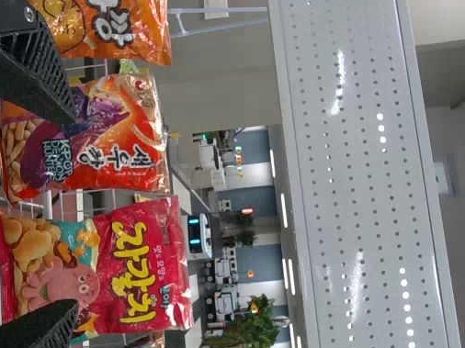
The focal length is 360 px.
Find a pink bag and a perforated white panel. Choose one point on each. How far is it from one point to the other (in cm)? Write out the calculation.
Pink bag: pixel (137, 266), depth ≈ 43.4 cm
Perforated white panel: pixel (363, 212), depth ≈ 47.4 cm
Difference across the image ≈ 29.4 cm
Depth difference = 47.4 − 43.4 = 4.0 cm
Straight-line distance = √(difference across the image² + depth difference²) = √(29.4² + 4.0²) = 29.7 cm
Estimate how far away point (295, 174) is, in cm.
48.5
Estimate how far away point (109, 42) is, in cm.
48.2
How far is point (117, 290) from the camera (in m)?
0.418
